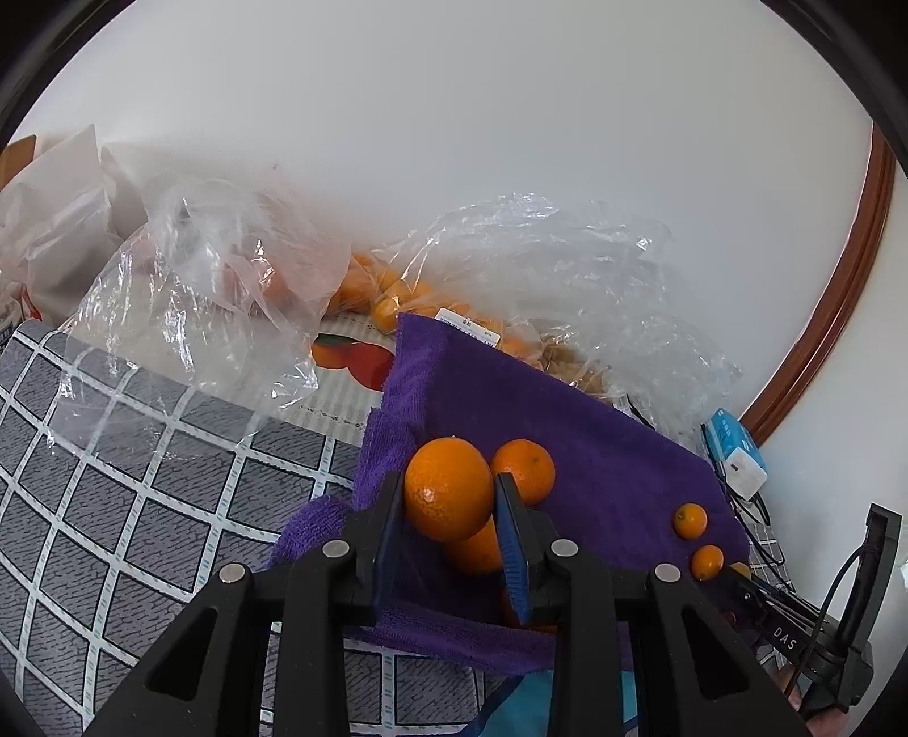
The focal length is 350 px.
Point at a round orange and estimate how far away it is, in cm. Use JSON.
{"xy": [449, 477], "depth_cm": 10.2}
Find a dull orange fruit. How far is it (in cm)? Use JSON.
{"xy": [688, 520], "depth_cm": 23.3}
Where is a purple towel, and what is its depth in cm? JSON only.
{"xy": [622, 482], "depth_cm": 26.7}
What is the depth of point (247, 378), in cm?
16.8
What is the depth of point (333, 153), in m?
0.278
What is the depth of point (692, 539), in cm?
23.3
